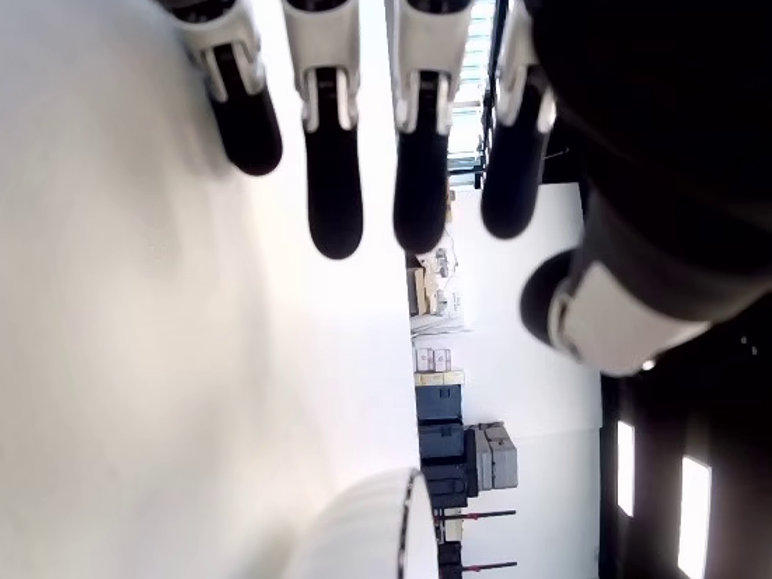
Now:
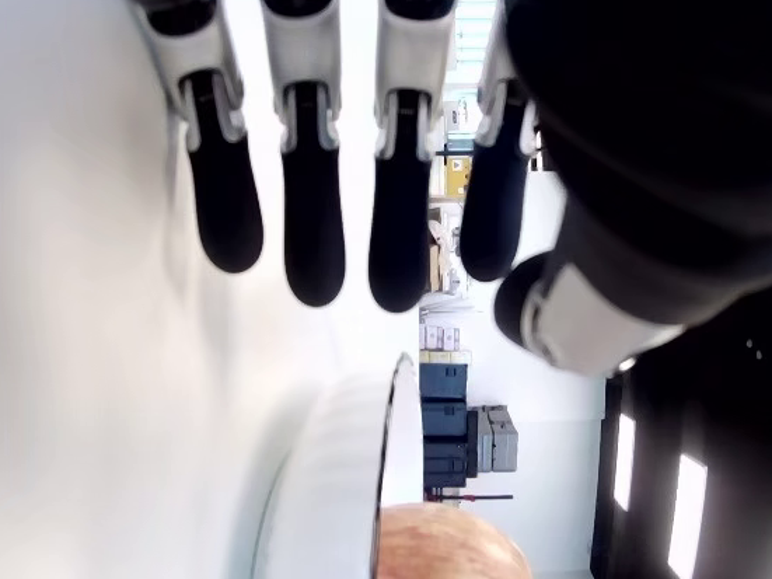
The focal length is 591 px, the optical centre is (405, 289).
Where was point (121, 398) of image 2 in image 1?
out of view
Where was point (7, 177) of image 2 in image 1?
out of view
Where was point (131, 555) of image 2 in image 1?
out of view
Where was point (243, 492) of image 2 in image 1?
out of view
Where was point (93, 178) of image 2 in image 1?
out of view
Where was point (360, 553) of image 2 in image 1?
out of view
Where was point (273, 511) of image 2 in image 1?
out of view
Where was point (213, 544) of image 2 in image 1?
out of view
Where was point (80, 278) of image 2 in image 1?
out of view
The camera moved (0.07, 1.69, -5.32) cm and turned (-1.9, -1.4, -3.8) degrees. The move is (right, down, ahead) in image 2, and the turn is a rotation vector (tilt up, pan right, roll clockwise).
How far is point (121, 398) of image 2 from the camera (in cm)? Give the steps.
Match in image 1: out of view, so can't triangulate
Estimated depth ~ 7.6 cm
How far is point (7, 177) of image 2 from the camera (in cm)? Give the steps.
Match in image 1: out of view, so can't triangulate
Estimated depth ~ 5.1 cm
